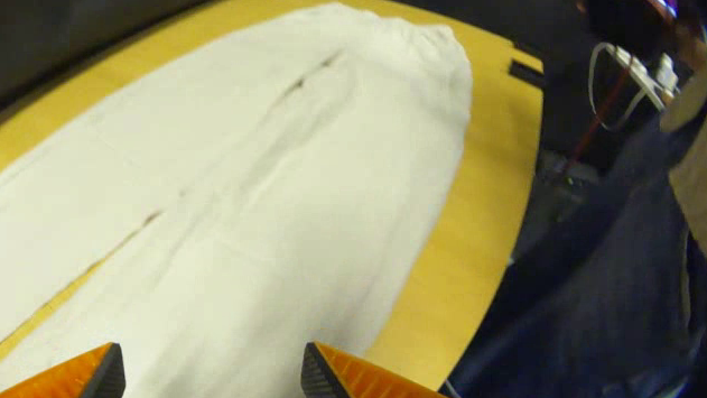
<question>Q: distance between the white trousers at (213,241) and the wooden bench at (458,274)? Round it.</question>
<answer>21 centimeters</answer>
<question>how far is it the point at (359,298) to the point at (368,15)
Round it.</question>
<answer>56 centimeters</answer>
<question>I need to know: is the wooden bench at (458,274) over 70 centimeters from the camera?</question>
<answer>no</answer>
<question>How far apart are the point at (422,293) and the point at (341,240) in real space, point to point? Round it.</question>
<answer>8 centimeters</answer>
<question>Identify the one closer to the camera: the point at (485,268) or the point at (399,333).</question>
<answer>the point at (399,333)</answer>
